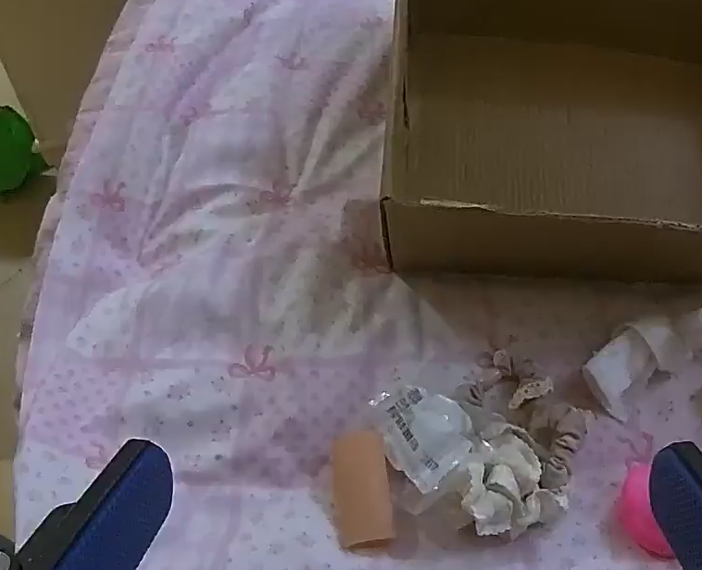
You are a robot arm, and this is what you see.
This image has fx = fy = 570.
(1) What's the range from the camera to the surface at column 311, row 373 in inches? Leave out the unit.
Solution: 10.7
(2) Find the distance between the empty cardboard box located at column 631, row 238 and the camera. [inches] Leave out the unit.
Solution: 9.2
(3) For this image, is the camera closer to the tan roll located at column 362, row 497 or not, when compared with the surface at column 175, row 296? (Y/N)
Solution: Y
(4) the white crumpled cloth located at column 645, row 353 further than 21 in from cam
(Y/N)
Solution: N
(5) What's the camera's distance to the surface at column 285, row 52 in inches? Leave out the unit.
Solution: 16.8
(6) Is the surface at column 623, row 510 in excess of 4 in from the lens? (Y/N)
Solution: Y
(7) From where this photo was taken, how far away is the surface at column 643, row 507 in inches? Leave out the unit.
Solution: 8.0
